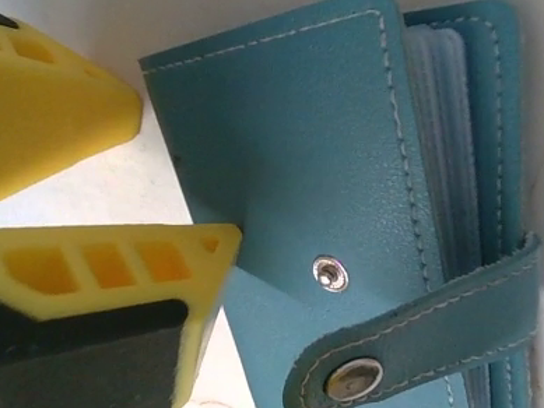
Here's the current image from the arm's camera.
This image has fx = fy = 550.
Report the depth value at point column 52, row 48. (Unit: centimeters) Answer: 15.0 centimetres
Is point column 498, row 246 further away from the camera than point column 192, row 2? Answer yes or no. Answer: no
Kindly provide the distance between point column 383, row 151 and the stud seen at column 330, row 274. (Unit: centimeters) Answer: 3.2 centimetres
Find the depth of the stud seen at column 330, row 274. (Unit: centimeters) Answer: 11.5 centimetres
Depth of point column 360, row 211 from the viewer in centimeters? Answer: 10.3 centimetres
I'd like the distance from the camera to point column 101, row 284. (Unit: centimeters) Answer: 10.0 centimetres
